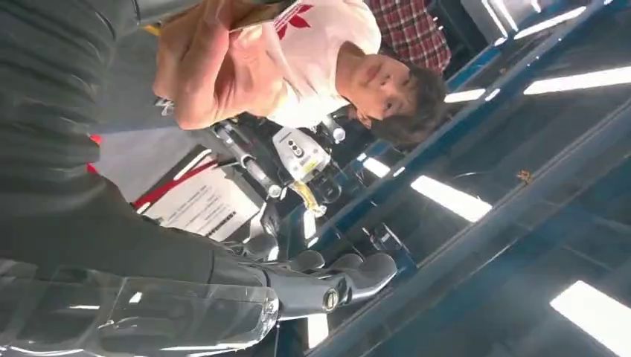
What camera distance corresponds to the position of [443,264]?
227.9 centimetres
